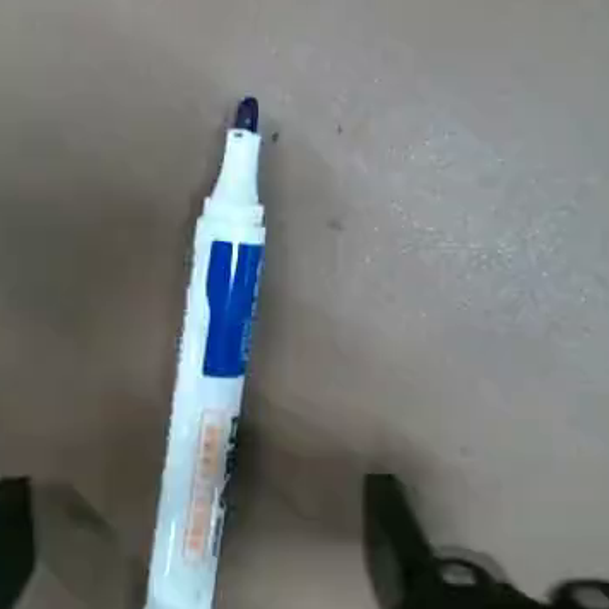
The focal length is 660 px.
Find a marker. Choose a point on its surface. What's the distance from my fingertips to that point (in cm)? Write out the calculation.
Where the fingertips would meet: pixel (203, 490), depth: about 15.6 cm
Marker: pixel (211, 409), depth: about 13.9 cm
Ahead = object depth - fingertip depth = 13.9 - 15.6 = -1.7 cm
Right of the fingertips: about 0.3 cm
Down from the fingertips: about -2.3 cm
Straight-line distance = sqrt(ahead^2 + right^2 + down^2) = sqrt((-1.7)^2 + 0.3^2 + (-2.3)^2) = 2.9 cm
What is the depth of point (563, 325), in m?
0.146
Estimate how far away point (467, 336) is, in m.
0.147
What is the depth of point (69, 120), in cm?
14.6
